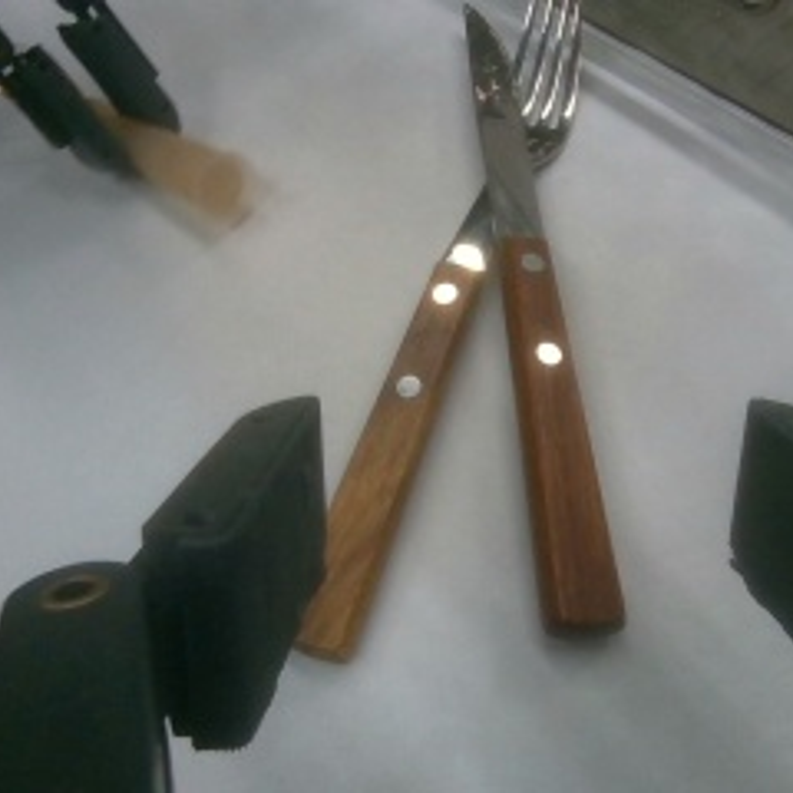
- In a left-right flipped copy of this picture, which side would the fork at column 381, row 470 be on relative to the wooden knife handle at column 579, row 583, right or left?
- Right.
- Would moving the gripper rightward in the image take it from the wooden knife handle at column 579, row 583 toward the fork at column 381, row 470?
- No.
